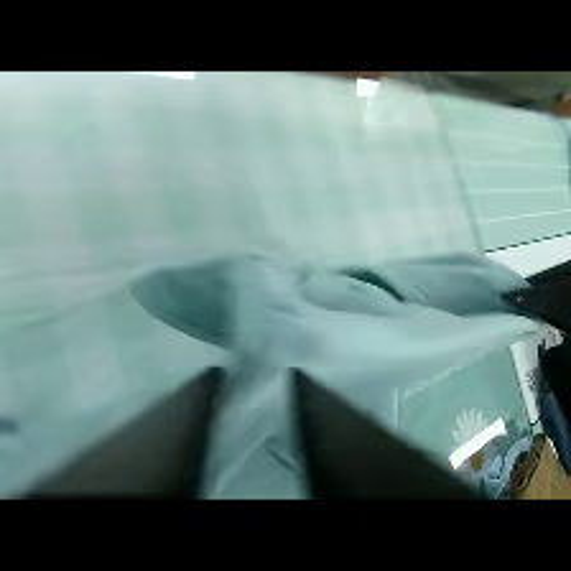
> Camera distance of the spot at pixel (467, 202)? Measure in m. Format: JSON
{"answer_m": 0.931}
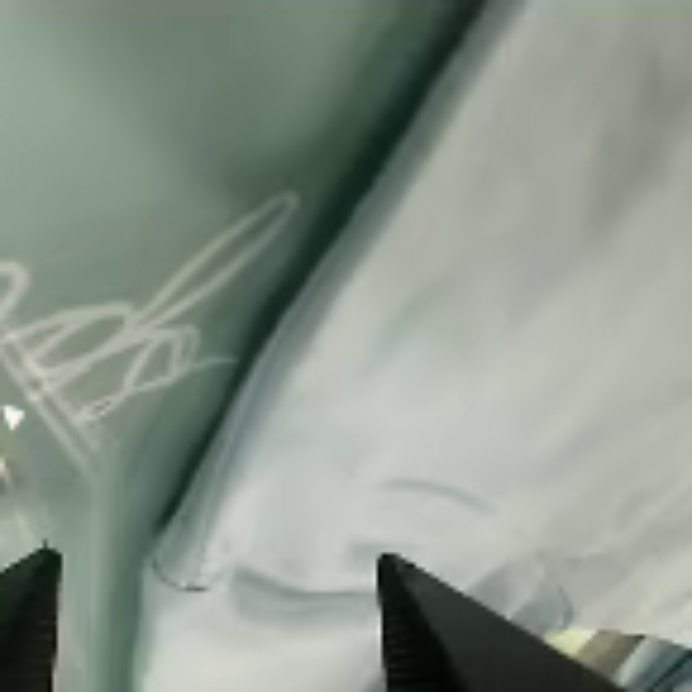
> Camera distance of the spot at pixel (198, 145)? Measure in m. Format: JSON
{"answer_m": 0.154}
